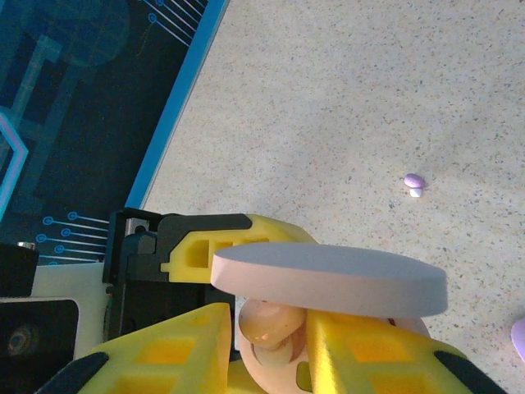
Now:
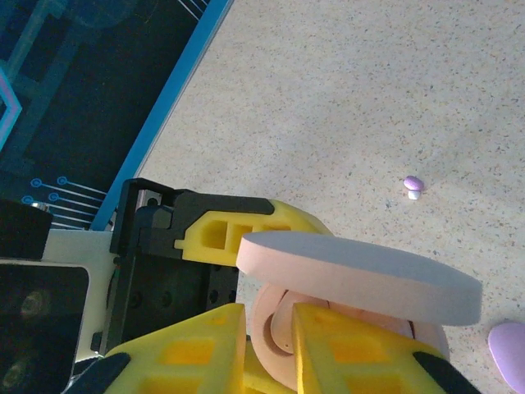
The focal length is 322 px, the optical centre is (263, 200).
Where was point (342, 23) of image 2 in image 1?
[326, 31]
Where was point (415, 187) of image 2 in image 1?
[416, 184]
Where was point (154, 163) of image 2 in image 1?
[159, 189]
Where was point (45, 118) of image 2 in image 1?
[51, 158]
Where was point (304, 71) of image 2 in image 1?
[294, 82]
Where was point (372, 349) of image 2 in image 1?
on the gripper
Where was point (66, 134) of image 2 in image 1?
[72, 170]
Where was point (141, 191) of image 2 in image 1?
[128, 220]
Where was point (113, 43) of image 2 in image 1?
[109, 79]
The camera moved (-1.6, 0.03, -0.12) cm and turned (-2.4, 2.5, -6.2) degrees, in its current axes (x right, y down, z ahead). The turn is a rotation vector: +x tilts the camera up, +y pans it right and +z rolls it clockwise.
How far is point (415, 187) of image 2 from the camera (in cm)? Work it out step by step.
In image 1: (416, 184)
Lens distortion: small
Without the rotation = (416, 184) rotated by (2.4, -2.5, 6.2) degrees = (401, 187)
Parallax in x = 401 − 415 = -14 px
Pixels from centre = 401 − 263 = 138 px
Depth = (focal length × move right − pixels from centre × move ahead) ÷ parallax = (322 × (-1.6) − 138 × (-0.12)) ÷ (-14) = (-515.2 − (-16.56)) ÷ (-14) = -498.64 ÷ (-14) = 35.6 cm
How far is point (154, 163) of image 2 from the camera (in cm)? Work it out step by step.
In image 1: (159, 189)
Lens distortion: small
Without the rotation = (159, 189) rotated by (2.4, -2.5, 6.2) degrees = (146, 163)
Parallax in x = 146 − 154 = -8 px, too small to triangulate
Depth ≈ 63.1 cm
